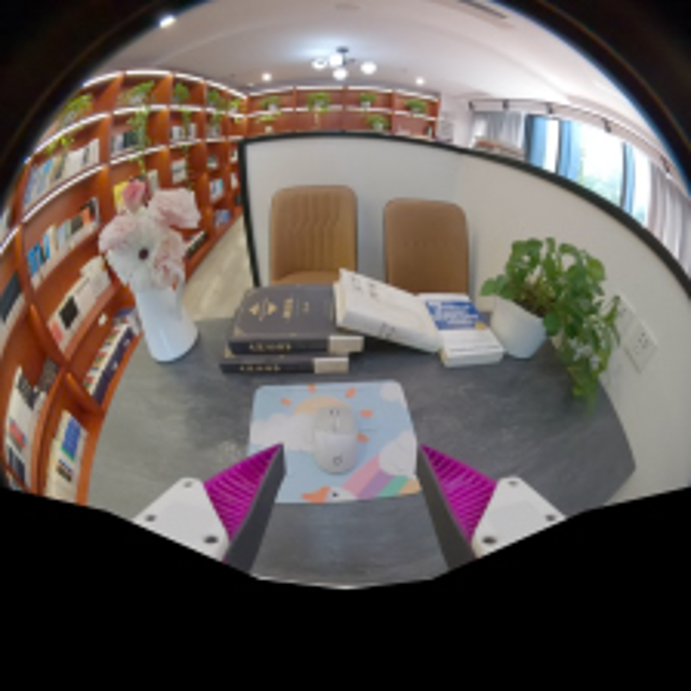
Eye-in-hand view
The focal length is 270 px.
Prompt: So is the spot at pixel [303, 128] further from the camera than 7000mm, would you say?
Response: nope

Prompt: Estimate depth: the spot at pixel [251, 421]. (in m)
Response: Depth: 0.403m.

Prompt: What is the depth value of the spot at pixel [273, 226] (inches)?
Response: Looks like 45.5in.

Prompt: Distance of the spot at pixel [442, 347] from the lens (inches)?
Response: About 19.9in.

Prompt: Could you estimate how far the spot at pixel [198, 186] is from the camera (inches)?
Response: 89.0in or so.

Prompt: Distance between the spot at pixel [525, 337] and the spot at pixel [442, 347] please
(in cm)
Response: Best guess: 18.9cm.

